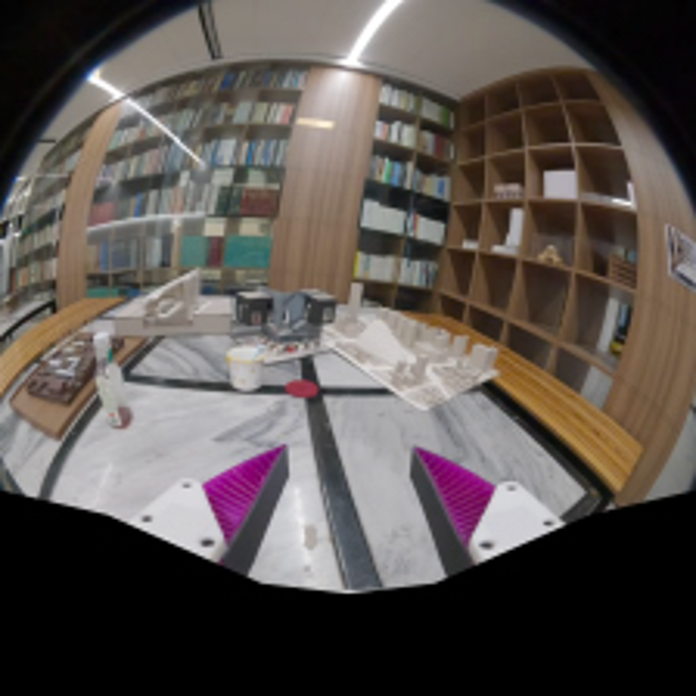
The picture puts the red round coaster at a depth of 71.4 cm.
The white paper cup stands 9.2 cm high.
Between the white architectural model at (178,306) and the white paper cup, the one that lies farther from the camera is the white architectural model.
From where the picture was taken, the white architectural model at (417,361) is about 82.7 cm away.
